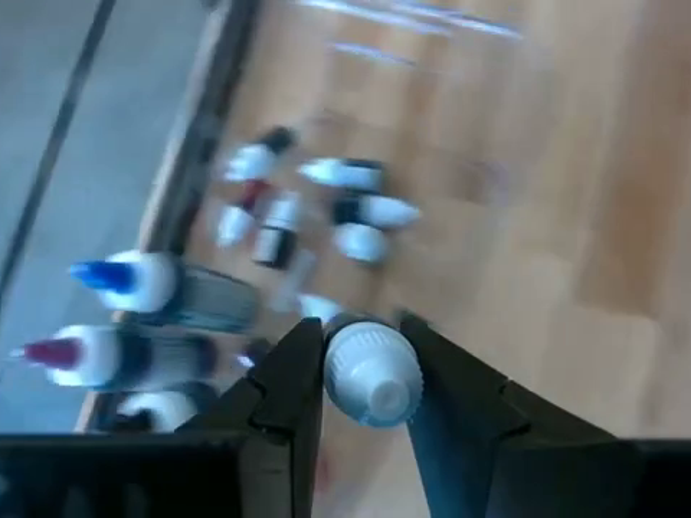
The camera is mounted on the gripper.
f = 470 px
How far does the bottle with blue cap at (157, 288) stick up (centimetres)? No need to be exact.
Its top is 10 centimeters up.
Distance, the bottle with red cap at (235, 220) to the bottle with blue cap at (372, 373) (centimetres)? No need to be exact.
roughly 25 centimeters
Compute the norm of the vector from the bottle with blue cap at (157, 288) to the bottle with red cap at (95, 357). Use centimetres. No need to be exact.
Best guess: 4 centimeters.
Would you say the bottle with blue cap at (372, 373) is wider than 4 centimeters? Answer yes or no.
No
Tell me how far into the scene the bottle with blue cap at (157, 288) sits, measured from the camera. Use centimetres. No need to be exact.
Depth: 21 centimeters.
